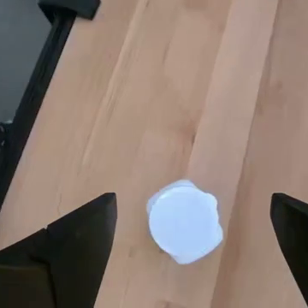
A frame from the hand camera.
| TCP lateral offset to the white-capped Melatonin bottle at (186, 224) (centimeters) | left by 0.2 |
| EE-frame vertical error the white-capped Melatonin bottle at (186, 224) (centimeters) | down by 3.3 |
